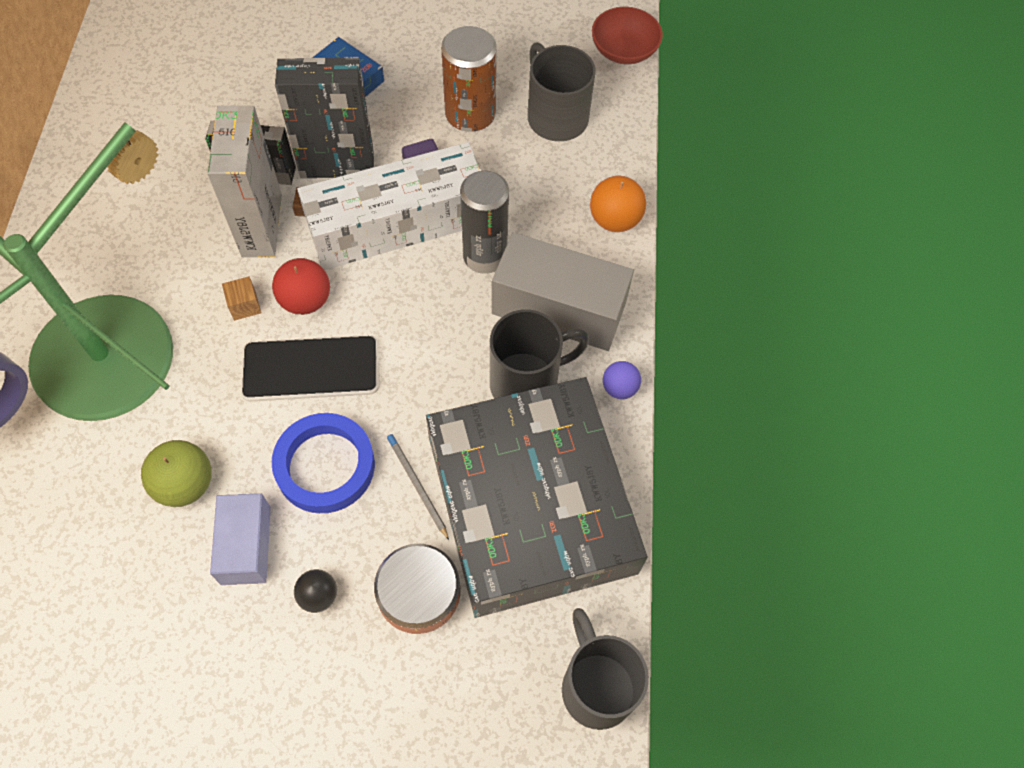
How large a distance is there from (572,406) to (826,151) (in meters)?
1.601

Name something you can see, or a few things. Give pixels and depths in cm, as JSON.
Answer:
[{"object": "ball", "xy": [315, 591], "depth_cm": 94.7}]

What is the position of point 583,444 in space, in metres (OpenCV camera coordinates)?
(0.073, 0.062, 0.996)

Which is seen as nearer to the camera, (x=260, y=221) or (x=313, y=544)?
(x=313, y=544)

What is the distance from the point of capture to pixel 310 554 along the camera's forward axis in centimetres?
100.6

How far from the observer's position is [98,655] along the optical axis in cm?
95.7

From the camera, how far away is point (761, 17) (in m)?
2.524

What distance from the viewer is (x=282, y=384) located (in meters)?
1.081

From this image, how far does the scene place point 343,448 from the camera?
105.8 cm

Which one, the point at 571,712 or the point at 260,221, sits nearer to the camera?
the point at 571,712

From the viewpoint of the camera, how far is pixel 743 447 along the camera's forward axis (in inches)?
78.48

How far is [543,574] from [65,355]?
0.589 m

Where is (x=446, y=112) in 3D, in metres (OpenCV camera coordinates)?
(-0.084, -0.347, 1.243)

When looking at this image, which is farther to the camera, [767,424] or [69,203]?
[767,424]

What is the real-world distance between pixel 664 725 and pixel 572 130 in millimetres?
1088

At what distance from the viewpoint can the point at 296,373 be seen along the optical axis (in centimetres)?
108.7

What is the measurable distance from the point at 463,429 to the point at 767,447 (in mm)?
1151

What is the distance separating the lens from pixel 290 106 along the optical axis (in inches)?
43.24
